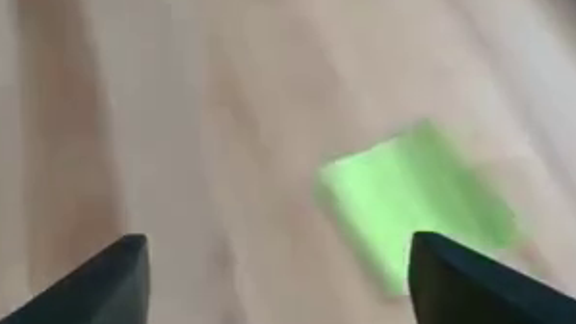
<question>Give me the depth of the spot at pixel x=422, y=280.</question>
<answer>Estimated at 10.2 cm.</answer>
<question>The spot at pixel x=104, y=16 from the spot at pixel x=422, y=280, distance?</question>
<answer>About 29.0 cm.</answer>
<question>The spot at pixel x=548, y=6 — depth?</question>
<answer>41.4 cm.</answer>
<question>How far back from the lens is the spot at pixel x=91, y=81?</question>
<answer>It's about 31.5 cm away.</answer>
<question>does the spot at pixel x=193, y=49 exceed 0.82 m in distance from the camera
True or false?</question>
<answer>False</answer>
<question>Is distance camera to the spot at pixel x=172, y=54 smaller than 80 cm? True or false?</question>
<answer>True</answer>
